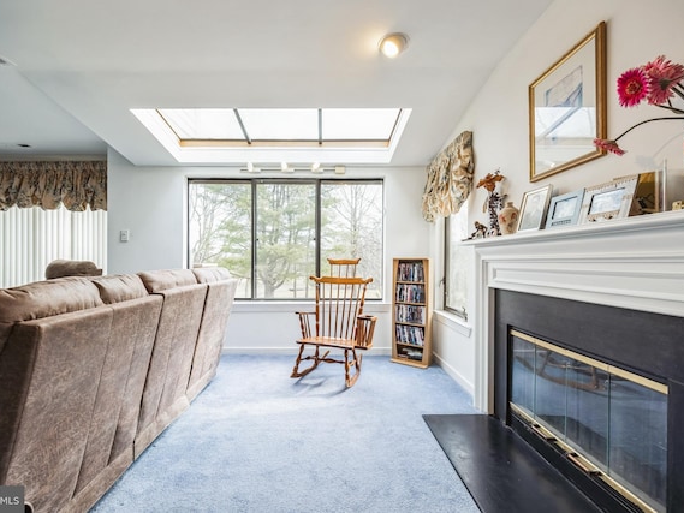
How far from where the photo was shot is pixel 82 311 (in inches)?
44.6

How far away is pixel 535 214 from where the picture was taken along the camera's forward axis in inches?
72.6

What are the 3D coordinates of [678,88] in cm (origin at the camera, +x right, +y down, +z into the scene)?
(109, -55, 118)

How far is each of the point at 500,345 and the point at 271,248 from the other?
267 cm

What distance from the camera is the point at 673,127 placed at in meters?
1.21

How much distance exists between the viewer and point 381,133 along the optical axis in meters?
3.77

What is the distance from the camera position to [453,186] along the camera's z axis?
290cm

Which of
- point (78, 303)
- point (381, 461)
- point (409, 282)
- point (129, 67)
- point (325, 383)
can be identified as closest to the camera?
point (78, 303)

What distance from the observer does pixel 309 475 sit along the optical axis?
1700mm

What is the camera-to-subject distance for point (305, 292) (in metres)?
4.11

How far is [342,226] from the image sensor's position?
411cm

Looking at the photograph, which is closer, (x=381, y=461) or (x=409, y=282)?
(x=381, y=461)

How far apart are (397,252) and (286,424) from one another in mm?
2318

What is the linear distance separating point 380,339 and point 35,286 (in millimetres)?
3319

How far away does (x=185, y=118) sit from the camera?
3.47 metres

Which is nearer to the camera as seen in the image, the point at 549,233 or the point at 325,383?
the point at 549,233

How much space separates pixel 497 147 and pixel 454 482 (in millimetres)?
2034

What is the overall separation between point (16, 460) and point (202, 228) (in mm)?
3277

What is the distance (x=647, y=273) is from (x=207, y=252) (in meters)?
3.85

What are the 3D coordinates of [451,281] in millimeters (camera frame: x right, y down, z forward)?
(1095, 255, 3541)

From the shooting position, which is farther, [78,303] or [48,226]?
[48,226]

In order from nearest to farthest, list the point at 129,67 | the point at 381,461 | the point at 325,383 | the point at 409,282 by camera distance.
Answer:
the point at 381,461 < the point at 129,67 < the point at 325,383 < the point at 409,282

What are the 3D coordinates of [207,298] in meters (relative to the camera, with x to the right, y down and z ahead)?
(-0.90, 0.28, 2.26)
